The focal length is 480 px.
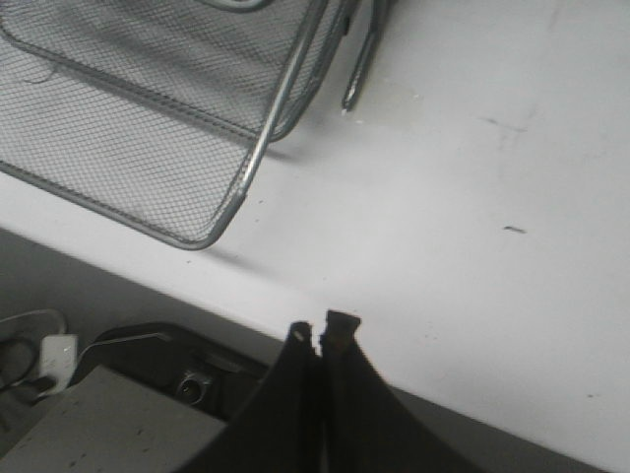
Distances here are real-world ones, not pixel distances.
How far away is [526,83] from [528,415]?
0.242 m

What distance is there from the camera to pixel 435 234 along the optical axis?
36.3 centimetres

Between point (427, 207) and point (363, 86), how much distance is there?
0.347 feet

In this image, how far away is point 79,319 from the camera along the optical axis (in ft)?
3.733

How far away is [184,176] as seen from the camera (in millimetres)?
379

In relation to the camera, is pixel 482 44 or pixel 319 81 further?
pixel 482 44

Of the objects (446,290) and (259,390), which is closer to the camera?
(259,390)

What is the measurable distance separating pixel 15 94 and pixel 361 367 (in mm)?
418

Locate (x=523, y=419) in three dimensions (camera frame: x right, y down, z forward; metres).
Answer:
(0.149, 0.137, 0.345)

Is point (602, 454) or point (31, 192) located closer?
point (602, 454)

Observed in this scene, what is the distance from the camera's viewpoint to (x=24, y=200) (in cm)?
39.1

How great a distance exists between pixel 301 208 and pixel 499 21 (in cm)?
20.7

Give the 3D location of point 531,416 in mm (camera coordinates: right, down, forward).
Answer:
(154, 135, 345)

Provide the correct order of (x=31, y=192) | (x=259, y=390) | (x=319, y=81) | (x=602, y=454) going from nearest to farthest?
(x=259, y=390)
(x=319, y=81)
(x=602, y=454)
(x=31, y=192)

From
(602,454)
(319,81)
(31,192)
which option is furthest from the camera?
(31,192)

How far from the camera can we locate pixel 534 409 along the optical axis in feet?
1.132

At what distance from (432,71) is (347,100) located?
0.069 meters

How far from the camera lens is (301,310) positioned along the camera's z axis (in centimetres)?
36.6

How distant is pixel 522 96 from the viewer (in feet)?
1.204

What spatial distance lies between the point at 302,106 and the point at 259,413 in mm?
264

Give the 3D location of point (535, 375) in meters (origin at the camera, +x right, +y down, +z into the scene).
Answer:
(0.159, 0.107, 0.346)

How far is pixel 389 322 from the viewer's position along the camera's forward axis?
360 mm

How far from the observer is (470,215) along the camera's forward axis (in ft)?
1.188
